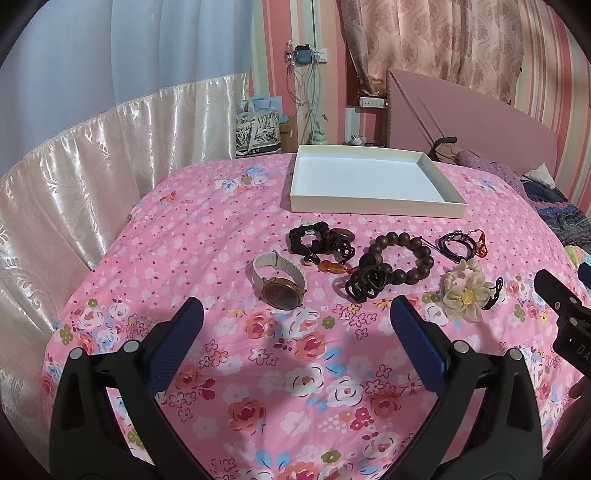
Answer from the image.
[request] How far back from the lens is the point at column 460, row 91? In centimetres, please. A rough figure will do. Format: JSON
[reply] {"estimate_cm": 93}
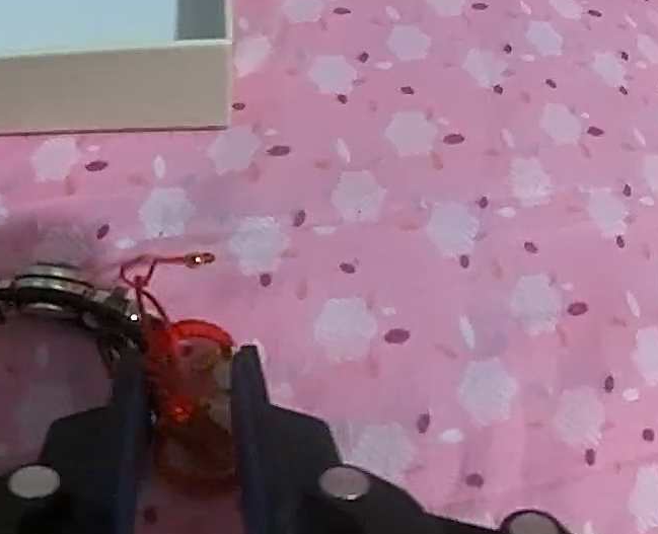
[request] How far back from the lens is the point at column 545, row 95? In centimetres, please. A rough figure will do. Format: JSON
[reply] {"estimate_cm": 20}
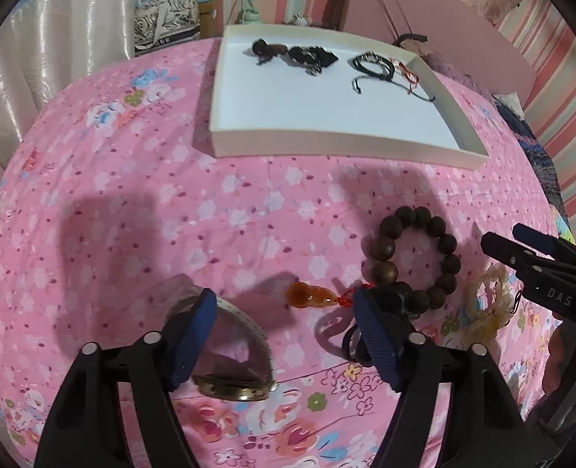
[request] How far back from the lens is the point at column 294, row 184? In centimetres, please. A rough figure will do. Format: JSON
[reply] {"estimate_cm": 19}
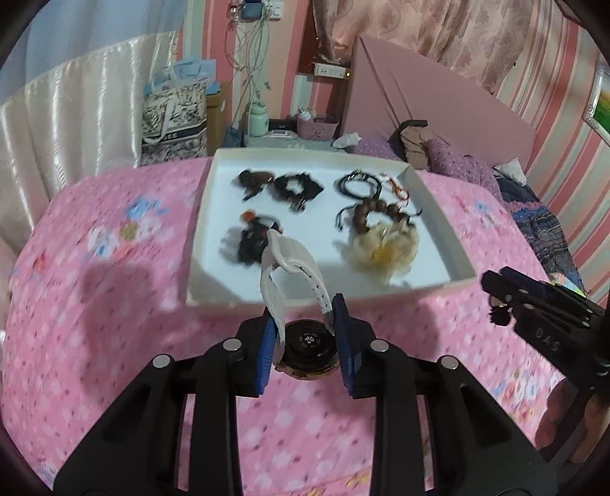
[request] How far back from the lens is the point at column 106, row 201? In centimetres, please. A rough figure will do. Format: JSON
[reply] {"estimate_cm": 25}
